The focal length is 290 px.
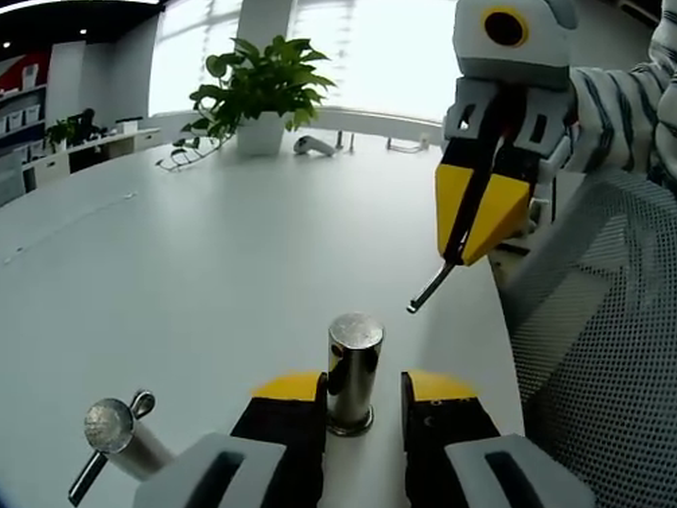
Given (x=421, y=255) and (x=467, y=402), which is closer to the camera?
(x=467, y=402)

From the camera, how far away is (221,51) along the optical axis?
238.2 cm

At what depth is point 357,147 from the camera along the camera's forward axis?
104.2 cm

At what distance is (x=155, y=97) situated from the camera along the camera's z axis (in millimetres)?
2868

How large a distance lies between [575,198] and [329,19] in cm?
264.3

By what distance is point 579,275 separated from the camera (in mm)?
174

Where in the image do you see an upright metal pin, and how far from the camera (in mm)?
(354, 365), 96 mm

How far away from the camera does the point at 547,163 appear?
0.368 feet

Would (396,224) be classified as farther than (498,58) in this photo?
Yes

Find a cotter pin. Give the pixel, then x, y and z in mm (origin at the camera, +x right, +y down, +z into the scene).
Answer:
[140, 402], at (-62, 45, 63)

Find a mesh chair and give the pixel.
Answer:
(623, 365)

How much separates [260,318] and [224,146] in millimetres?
887

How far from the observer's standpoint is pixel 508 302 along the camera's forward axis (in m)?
0.232

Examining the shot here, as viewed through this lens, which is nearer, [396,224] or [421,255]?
[421,255]

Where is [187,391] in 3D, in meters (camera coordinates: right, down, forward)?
(-0.085, 0.076, 0.130)

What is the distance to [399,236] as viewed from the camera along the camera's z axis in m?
0.332

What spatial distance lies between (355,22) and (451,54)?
856 millimetres

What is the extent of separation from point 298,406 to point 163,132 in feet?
13.217

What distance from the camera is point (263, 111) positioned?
2.138 feet

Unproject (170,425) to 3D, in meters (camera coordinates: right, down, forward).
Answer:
(-0.089, 0.088, 0.109)
